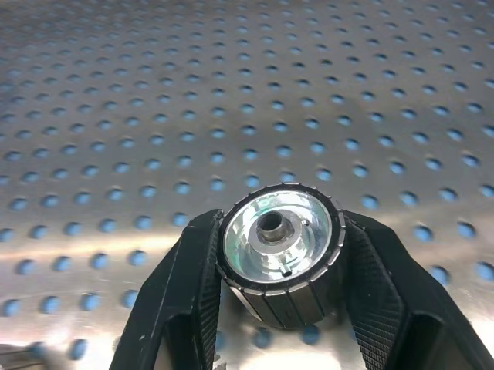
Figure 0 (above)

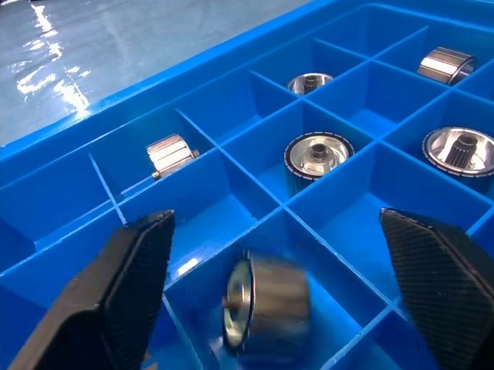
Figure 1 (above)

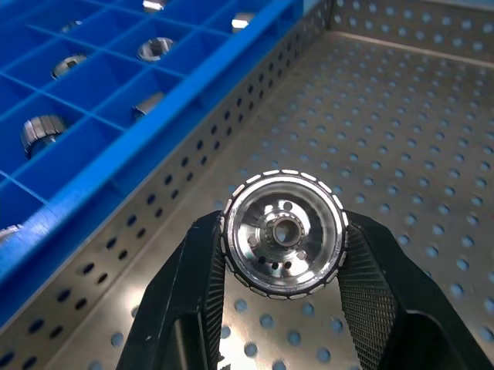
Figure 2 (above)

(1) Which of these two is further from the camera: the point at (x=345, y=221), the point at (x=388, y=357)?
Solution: point at (x=345, y=221)
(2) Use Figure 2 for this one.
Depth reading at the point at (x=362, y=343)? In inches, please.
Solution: 2.9
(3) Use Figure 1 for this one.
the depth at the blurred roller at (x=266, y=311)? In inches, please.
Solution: 4.1
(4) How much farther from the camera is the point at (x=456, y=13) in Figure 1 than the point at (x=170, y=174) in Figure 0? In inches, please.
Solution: 2.0
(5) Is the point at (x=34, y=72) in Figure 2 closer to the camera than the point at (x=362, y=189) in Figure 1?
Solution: no
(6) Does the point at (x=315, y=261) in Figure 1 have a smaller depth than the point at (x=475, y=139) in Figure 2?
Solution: yes
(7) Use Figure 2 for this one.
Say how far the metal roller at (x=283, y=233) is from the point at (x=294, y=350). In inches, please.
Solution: 3.9
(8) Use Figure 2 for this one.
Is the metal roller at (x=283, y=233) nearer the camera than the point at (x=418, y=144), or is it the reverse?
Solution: metal roller at (x=283, y=233)
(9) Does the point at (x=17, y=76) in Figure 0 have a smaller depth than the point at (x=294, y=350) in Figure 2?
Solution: no
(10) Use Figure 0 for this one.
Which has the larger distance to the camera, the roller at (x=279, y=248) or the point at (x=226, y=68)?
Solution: point at (x=226, y=68)
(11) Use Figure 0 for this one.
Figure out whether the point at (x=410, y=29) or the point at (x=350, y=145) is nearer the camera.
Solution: point at (x=350, y=145)
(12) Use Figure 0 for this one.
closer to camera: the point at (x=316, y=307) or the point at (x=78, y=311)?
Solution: point at (x=316, y=307)
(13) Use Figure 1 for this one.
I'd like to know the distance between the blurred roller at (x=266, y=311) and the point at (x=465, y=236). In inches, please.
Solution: 2.5
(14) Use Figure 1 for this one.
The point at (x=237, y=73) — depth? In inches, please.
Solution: 7.8
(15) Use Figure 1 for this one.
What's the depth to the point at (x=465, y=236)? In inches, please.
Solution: 2.9
